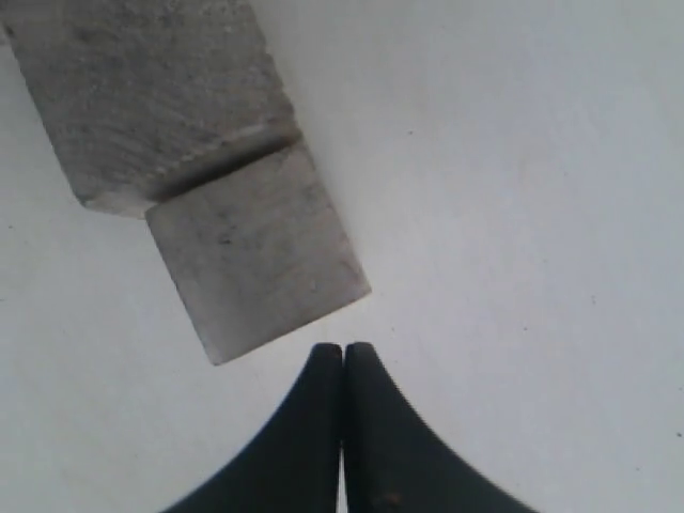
How far away does the spot at pixel (187, 145) sit from the point where this was shot? Measure in inches. A rough figure will do.
4 in
Say the depth of the spot at pixel (37, 352). Measure in inches. A rough figure will do.
6 in
How far back from the lens is the spot at pixel (385, 312)? Measure in inches. A rough figure will do.
6 in
Can you tell how far the spot at pixel (464, 148) is from the camera? Measure in inches. A rough figure will do.
6 in
Tell me the distance between the camera and the spot at pixel (104, 268). Measure in inches. A rough figure will do.
6 in
Are the camera and the spot at pixel (540, 35) less than 4 in apart?
no
